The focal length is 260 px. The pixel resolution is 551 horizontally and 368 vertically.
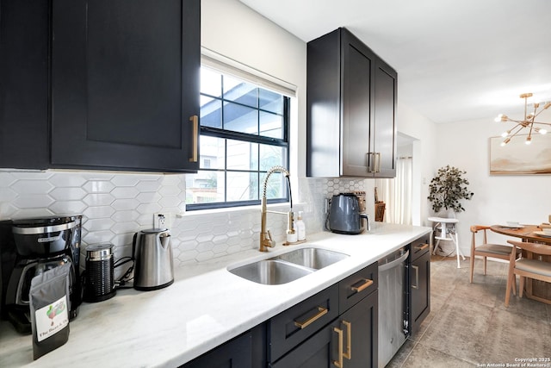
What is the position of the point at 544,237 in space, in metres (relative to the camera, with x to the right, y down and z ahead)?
(2.81, 0.56, 2.73)

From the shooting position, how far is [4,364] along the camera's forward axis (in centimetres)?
62

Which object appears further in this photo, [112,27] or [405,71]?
[405,71]

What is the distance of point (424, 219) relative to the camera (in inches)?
178

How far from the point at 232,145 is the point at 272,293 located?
1.01 m

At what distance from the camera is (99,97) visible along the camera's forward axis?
79 centimetres

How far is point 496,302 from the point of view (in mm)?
2857

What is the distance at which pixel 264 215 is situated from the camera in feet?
5.31

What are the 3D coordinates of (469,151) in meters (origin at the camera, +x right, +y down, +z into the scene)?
(3.47, -0.58, 4.68)

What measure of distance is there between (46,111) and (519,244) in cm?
375

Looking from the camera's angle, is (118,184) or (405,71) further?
(405,71)

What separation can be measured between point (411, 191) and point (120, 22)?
15.5 feet

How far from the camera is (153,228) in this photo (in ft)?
3.90

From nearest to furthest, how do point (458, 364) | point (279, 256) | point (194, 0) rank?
point (194, 0) < point (279, 256) < point (458, 364)

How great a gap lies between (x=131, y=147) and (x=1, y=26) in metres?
0.39

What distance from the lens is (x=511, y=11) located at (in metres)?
1.66

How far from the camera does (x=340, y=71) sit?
188 cm

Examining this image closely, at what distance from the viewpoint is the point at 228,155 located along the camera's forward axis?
1697 mm

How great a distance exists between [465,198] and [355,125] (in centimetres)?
386

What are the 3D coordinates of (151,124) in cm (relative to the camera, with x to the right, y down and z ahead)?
(-42, -20, 90)

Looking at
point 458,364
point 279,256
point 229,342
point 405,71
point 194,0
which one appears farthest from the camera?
point 405,71

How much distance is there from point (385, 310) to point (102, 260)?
1.63 m

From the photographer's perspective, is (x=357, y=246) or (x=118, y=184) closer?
(x=118, y=184)
